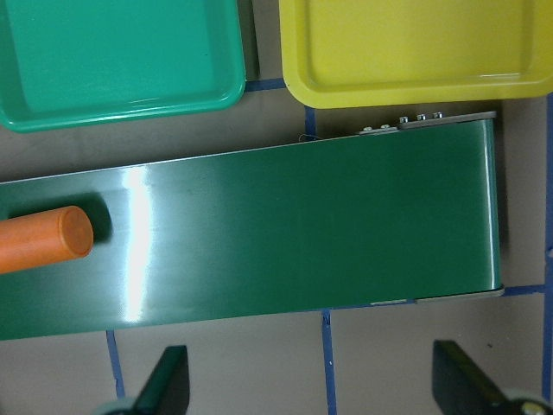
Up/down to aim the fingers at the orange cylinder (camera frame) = up
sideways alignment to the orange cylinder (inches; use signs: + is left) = 8.3
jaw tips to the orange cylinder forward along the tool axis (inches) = 6.8
